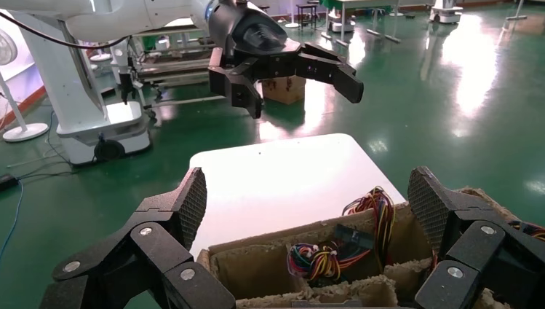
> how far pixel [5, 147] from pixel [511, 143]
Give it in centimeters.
394.2cm
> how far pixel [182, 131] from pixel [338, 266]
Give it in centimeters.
250.7cm
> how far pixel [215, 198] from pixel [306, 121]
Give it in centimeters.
195.1cm
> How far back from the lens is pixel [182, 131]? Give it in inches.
106.6in
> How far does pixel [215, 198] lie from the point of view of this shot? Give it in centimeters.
85.6cm
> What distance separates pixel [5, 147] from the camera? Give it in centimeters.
266.6cm
